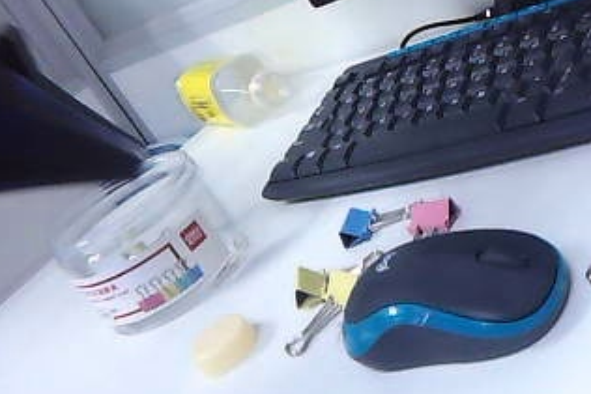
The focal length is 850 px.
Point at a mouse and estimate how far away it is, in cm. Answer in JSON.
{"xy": [457, 297], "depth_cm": 32.0}
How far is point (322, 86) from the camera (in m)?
0.774
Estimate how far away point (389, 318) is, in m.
0.329
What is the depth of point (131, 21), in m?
0.970
